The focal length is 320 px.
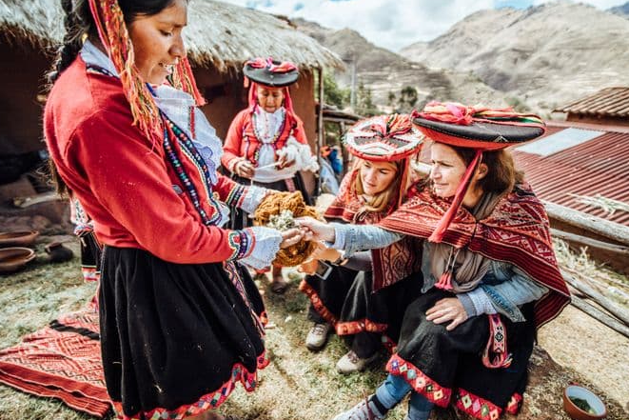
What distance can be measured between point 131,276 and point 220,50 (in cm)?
551

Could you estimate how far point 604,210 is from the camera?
6322 millimetres

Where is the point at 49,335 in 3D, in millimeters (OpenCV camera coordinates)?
(-2302, 1091, 2767)

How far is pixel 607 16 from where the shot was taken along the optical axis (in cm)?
5790

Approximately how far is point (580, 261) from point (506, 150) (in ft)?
18.3

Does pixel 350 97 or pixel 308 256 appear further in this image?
pixel 350 97

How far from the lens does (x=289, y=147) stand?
3.27 metres

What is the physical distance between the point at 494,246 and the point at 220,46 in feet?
18.9

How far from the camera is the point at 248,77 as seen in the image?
3.18 meters

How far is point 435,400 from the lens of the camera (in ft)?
5.51

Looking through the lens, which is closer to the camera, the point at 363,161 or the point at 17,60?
the point at 363,161

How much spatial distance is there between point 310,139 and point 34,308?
6125mm

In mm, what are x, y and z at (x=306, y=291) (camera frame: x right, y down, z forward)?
(-67, 742, 2867)

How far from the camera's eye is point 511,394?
170 cm

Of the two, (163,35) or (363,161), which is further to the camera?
(363,161)

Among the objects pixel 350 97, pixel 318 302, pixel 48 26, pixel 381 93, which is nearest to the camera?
pixel 318 302

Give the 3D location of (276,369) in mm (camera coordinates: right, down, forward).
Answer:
(-308, 1296, 2574)

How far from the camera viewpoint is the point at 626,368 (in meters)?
3.24

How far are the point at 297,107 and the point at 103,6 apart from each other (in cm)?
687

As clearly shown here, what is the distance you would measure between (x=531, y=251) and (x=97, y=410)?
290cm

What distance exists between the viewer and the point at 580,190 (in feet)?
23.3

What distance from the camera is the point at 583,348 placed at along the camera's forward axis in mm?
3394

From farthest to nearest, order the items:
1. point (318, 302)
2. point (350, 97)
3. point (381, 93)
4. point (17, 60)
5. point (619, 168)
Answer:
point (381, 93), point (350, 97), point (619, 168), point (17, 60), point (318, 302)
